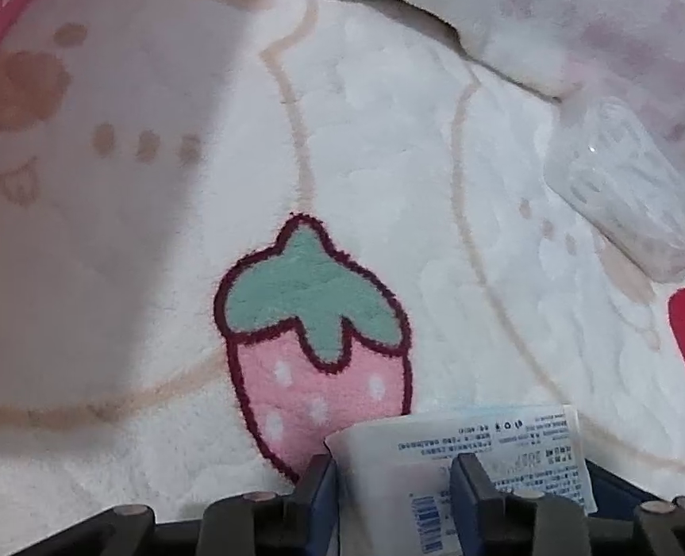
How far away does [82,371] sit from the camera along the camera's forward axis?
5.34 inches

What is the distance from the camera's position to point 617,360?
225 millimetres

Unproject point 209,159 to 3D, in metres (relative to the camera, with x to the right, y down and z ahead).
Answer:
(-0.041, -0.037, 0.177)

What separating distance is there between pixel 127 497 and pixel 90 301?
5.1 centimetres

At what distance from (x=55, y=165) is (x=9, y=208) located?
1.9cm

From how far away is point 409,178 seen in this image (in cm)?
20.9

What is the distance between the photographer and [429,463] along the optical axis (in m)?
0.149

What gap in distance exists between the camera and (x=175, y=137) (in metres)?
0.174

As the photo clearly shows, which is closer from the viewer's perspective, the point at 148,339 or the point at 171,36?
the point at 148,339

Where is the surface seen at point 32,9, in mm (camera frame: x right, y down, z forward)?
(-108, -95, 170)

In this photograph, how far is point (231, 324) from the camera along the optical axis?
0.159 meters

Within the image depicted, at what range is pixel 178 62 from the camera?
0.186 metres

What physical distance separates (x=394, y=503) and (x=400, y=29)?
0.191 m

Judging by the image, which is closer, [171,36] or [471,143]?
[171,36]

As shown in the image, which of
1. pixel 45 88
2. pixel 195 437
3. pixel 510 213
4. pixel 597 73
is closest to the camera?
pixel 195 437

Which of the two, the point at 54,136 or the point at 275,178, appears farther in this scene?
the point at 275,178

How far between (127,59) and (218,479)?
134 mm

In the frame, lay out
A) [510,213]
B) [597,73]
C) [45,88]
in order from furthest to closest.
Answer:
[597,73] → [510,213] → [45,88]

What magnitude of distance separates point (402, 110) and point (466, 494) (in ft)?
0.495

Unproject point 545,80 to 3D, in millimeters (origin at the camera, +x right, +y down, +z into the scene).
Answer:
(96, -97, 264)

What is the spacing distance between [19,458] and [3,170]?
79 mm

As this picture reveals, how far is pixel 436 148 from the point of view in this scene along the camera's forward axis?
0.727 feet

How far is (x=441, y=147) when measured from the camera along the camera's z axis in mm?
223
